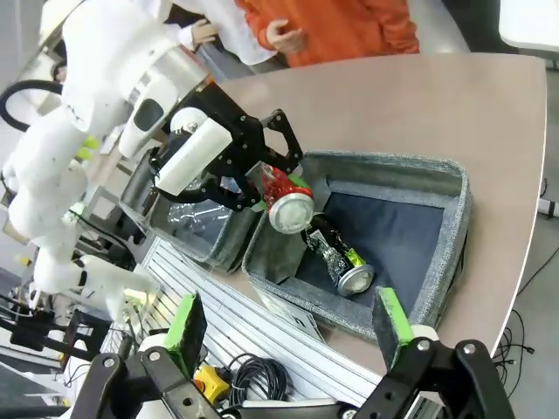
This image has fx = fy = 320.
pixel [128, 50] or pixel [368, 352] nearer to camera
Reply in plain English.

Pixel [128, 50].

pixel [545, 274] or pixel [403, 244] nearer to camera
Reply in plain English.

Pixel [403, 244].

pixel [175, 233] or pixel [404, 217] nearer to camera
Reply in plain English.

Pixel [404, 217].

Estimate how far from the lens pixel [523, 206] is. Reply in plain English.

Close to 33.2 centimeters.

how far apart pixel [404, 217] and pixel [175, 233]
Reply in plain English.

55.3 centimeters or so.

